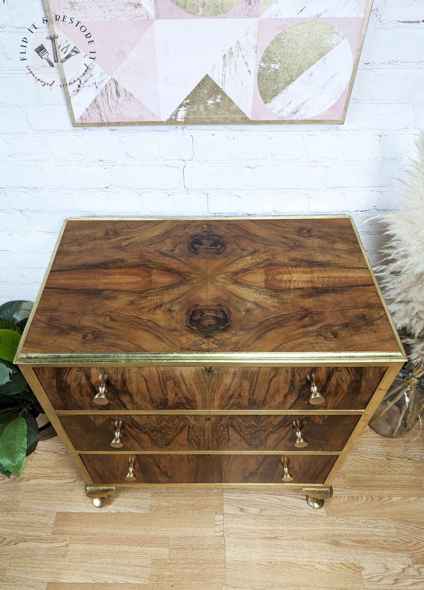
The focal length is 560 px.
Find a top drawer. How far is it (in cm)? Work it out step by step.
Location: (209, 387)
Edge pixels: (43, 387), (376, 387)
Size in the image = 376 - 43 = 333 px
True size ≈ 65.1 cm
Depth = focal length * true size / size in the image = 560 * 65.1 / 333 = 109.5 cm
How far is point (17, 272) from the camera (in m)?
1.47
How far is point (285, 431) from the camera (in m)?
1.20
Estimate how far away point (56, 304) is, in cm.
111.0
